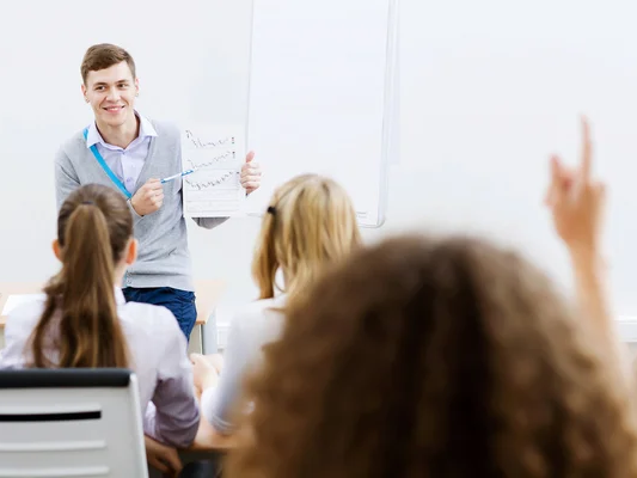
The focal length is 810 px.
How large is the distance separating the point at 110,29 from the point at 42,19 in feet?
1.10

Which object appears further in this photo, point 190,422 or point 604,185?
point 190,422

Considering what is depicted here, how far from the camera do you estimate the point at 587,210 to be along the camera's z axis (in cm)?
102

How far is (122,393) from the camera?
1.46 metres

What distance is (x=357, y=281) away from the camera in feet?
1.84

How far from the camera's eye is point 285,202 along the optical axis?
1.82m

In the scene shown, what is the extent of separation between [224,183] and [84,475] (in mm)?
1479

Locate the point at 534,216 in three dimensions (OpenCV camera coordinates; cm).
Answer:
(109, -11, 408)

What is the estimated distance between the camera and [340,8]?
3.57m

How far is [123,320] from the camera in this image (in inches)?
70.3

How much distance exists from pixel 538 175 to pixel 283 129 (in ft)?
4.34

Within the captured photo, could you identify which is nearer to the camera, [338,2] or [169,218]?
[169,218]

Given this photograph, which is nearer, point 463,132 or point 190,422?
point 190,422

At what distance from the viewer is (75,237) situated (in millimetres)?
1783

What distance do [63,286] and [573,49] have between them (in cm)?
299

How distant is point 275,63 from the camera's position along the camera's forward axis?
143 inches

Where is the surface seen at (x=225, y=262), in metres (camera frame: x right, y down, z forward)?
(-0.47, 0.12, 4.05)

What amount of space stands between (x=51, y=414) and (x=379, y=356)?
1.11m

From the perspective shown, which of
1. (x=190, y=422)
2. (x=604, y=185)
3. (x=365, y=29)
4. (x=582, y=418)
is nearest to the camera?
(x=582, y=418)

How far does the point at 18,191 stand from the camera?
13.2 feet

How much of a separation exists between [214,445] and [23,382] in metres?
0.56

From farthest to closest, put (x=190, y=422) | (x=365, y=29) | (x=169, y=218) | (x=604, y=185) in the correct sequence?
(x=365, y=29) > (x=169, y=218) > (x=190, y=422) > (x=604, y=185)

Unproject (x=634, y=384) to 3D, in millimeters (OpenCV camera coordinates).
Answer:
(277, 127, 708)
